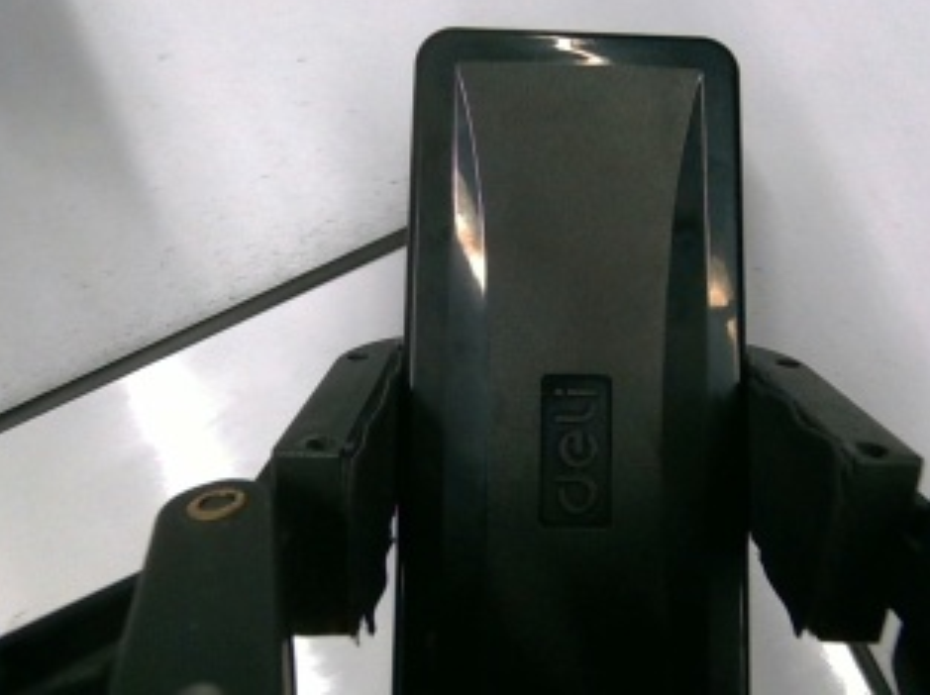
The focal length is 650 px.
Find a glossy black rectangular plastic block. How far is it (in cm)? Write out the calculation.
Position in the image: (571, 488)
Edges: (408, 362), (738, 362)
Apparent span = 738 - 408 = 330 px
True span ~ 4.2 cm
Depth = focal length * true span / apparent span = 650 * 4.2 / 330 = 8.3 cm
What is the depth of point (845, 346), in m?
0.13
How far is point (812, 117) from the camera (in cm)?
13.5
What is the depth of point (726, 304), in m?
0.08
